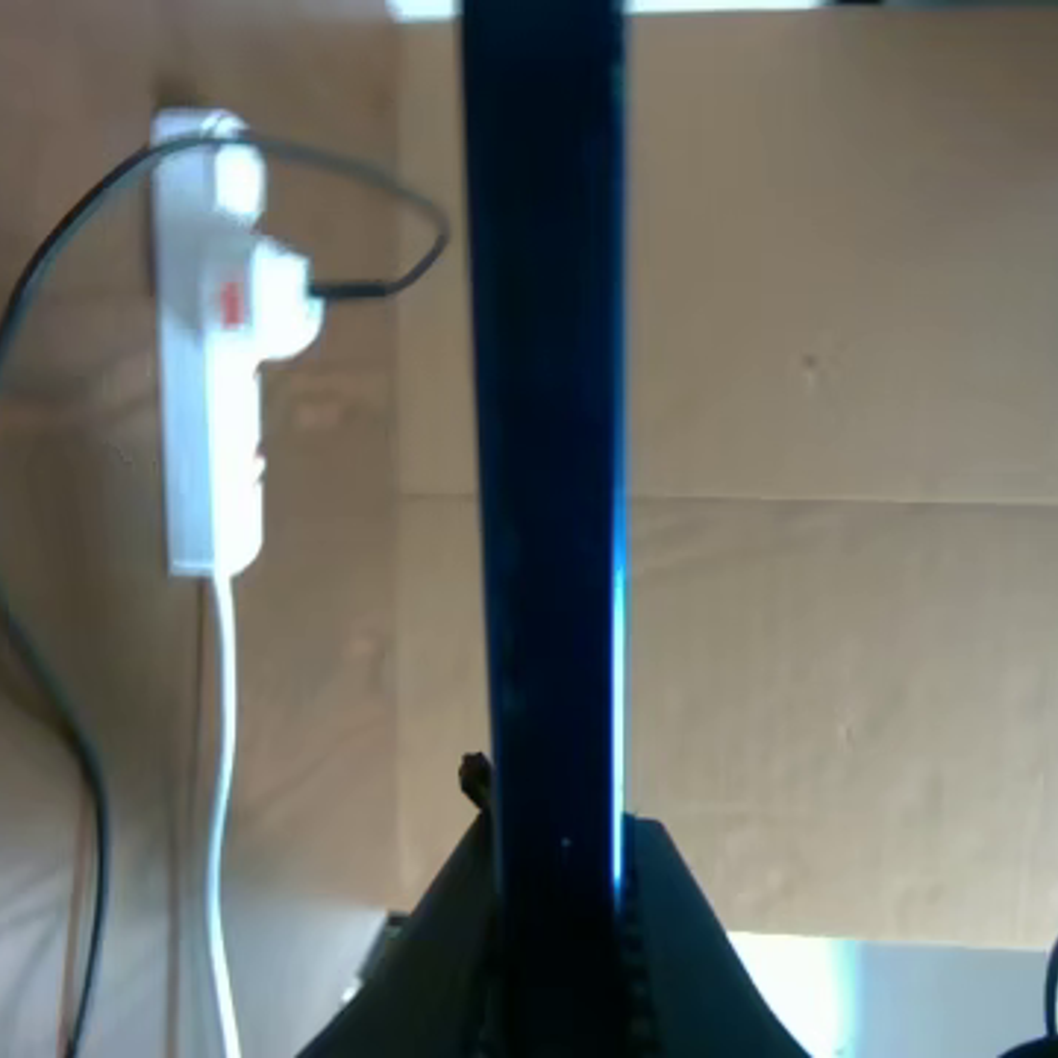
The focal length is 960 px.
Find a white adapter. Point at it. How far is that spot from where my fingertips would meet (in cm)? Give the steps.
Where the fingertips would meet: at (571, 868), depth ≈ 9.5 cm
White adapter: at (242, 312), depth ≈ 41.1 cm
Ahead = object depth − fingertip depth = 41.1 − 9.5 = 31.6 cm
Right of the fingertips ≈ -14.5 cm
Down from the fingertips ≈ -12.8 cm
Total distance = √(ahead² + right² + down²) = √(31.6² + (-14.5)² + (-12.8)²) = 37.0 cm
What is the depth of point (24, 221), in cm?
33.1
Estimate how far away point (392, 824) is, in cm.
89.5
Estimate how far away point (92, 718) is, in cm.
38.2
